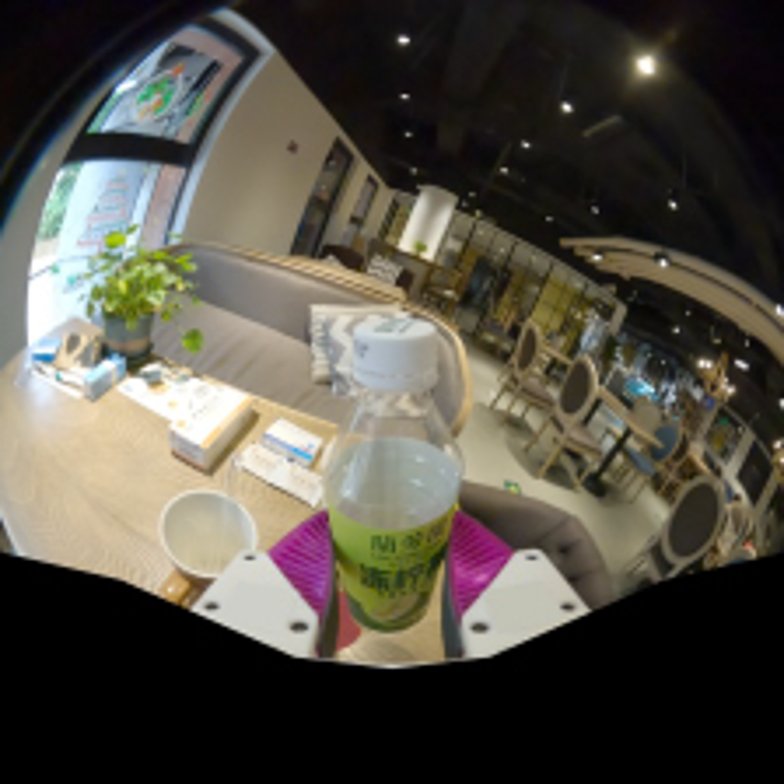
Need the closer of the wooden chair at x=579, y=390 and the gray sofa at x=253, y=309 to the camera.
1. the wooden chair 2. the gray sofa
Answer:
2
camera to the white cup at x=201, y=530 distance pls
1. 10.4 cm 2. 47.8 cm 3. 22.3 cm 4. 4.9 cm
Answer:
3
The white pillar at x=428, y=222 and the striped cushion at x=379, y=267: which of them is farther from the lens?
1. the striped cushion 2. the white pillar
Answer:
2
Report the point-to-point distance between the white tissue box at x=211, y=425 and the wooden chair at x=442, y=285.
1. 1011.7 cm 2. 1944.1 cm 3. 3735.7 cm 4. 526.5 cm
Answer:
4
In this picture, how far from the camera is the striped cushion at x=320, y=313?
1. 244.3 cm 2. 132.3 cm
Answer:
2
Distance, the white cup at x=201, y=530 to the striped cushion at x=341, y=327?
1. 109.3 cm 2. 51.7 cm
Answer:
1
